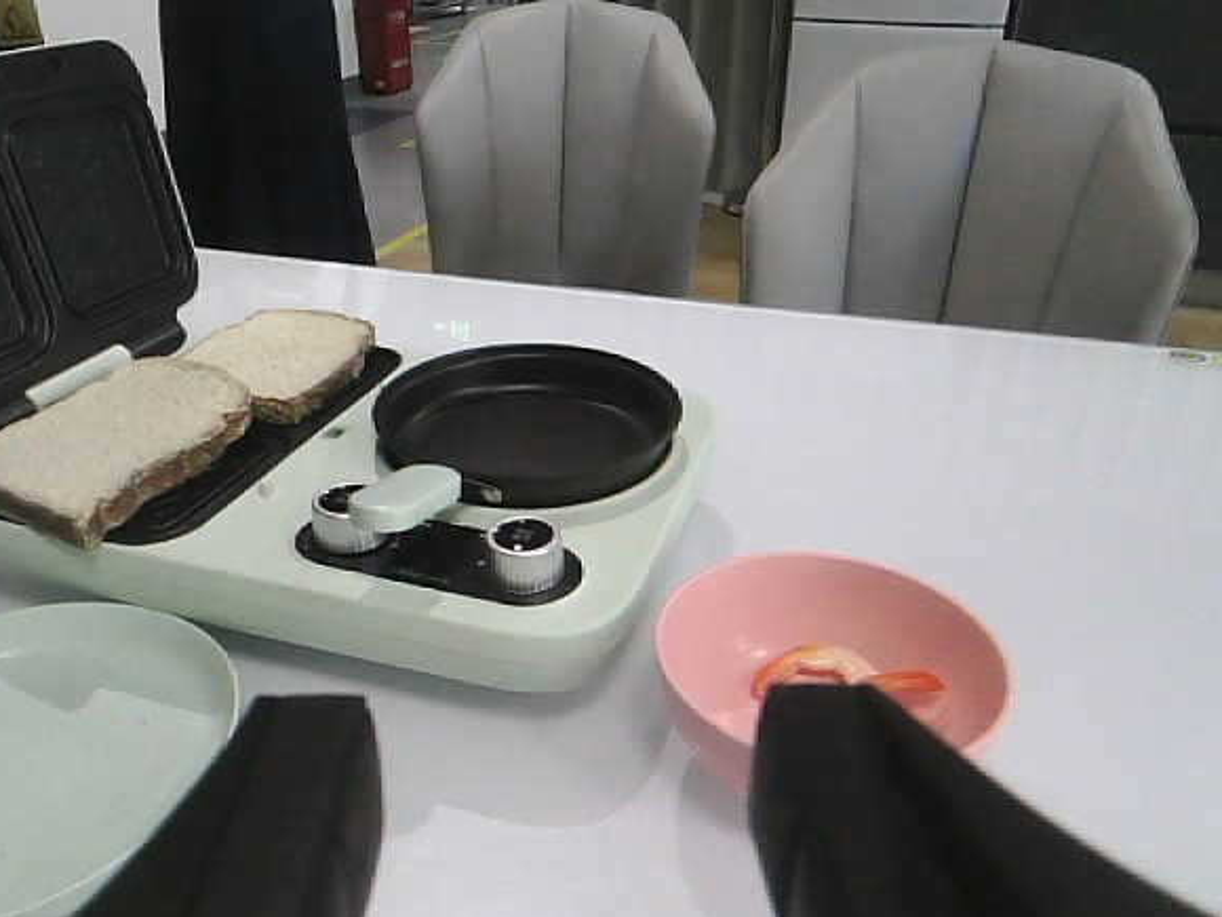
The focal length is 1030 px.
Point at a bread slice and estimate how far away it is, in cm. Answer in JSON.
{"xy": [72, 469], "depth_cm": 49.0}
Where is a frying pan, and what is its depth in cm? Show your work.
Pixel: (540, 422)
Endpoints: (376, 424), (677, 424)
Size in pixels = 677 − 376 = 301 px
Real size ≈ 15.5 cm
Distance from the camera = focal length × real size ÷ size in pixels = 1030 × 15.5 ÷ 301 = 53.0 cm
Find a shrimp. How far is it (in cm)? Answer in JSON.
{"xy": [816, 662], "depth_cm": 45.3}
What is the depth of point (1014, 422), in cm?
70.8
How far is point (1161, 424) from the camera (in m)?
0.70
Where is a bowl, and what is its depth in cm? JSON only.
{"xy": [746, 610], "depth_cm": 45.4}
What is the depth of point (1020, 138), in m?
1.21
